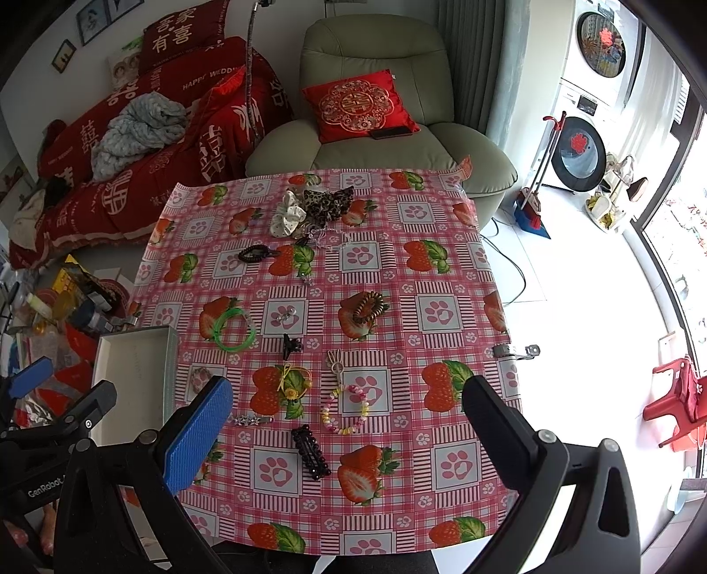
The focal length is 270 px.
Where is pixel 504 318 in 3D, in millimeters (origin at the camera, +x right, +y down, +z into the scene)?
(281, 30, 425)

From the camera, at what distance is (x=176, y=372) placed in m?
0.392

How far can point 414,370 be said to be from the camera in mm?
385

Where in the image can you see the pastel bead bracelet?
(346, 408)

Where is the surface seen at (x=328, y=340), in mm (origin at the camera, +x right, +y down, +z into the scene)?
(-28, 60, 417)

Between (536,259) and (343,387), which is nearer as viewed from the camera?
(343,387)

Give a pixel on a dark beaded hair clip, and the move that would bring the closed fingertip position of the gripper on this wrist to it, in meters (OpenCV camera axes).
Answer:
(310, 451), offset (-0.050, 0.166, 0.197)

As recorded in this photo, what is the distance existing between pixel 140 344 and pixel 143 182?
3.560ft

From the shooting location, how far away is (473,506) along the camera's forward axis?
272 millimetres

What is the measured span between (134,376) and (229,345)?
0.214 m

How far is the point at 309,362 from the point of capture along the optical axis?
40.0 cm

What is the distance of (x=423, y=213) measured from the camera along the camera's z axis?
55.3 centimetres

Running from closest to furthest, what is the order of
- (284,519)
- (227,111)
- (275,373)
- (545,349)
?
(284,519), (275,373), (227,111), (545,349)

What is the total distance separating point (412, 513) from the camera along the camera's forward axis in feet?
0.912

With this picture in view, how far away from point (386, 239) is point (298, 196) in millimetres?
204

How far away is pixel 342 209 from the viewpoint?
1.802 ft

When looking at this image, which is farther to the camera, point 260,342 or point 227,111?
point 227,111

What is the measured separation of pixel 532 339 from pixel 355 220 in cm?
95.3

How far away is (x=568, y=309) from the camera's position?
102.6cm
